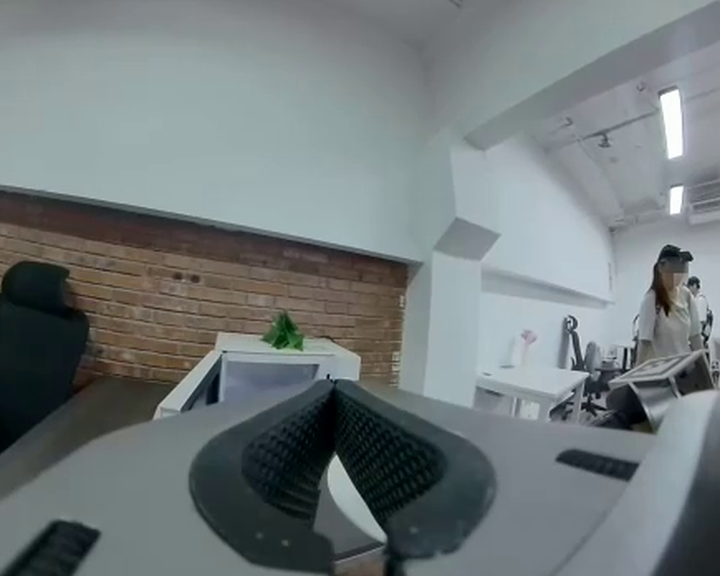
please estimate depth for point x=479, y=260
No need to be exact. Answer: Approx. 145 centimeters
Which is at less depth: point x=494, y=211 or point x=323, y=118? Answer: Point x=323, y=118
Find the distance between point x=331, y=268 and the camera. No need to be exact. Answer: Approx. 119 centimeters
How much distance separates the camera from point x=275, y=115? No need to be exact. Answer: Approx. 93 centimeters
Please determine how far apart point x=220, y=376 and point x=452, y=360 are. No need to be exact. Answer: Approx. 112 centimeters
